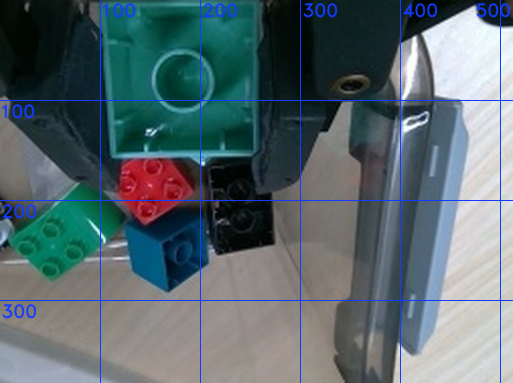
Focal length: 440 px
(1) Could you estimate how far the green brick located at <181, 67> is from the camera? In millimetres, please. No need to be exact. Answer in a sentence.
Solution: From where the picture was taken, the green brick located at <181, 67> is about 94 millimetres away.
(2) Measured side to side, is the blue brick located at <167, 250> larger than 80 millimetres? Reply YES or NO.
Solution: NO
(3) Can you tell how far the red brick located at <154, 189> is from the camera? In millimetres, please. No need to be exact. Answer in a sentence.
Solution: The range from the camera to the red brick located at <154, 189> is 219 millimetres.
